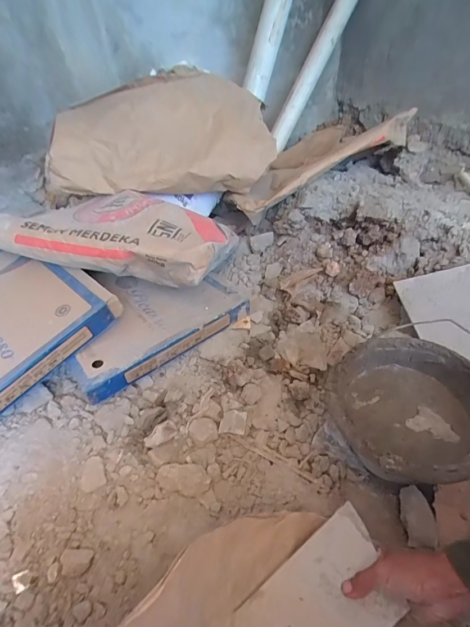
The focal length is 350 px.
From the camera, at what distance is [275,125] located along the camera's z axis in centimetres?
160.0

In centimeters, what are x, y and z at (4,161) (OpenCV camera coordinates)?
(-80.0, -52.7, 120.7)

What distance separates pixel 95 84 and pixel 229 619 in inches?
59.66

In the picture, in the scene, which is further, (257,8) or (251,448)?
(257,8)

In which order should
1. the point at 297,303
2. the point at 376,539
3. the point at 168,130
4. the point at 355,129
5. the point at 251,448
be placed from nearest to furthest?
the point at 376,539, the point at 251,448, the point at 297,303, the point at 168,130, the point at 355,129

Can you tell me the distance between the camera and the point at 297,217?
982 mm

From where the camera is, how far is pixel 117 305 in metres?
0.746

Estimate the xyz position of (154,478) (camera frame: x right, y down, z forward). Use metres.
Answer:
(-0.144, 0.294, 0.621)

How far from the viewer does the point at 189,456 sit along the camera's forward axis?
64.3cm

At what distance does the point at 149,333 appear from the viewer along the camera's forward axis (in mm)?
789

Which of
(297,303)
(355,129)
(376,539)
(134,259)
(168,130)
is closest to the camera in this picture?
(376,539)

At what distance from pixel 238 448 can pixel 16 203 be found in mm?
1250

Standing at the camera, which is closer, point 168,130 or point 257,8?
point 168,130

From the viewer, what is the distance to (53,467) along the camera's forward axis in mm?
626

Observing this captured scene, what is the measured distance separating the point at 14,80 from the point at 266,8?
0.889m

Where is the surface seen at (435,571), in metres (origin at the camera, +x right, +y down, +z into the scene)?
(0.230, 0.296, 0.400)

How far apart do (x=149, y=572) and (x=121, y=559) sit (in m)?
0.049

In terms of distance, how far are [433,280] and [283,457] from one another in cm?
51.4

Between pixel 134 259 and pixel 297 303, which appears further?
pixel 297 303

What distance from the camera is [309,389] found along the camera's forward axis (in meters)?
0.737

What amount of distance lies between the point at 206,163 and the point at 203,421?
2.266 feet

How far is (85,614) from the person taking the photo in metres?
0.503

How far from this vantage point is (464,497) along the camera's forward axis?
1.835ft
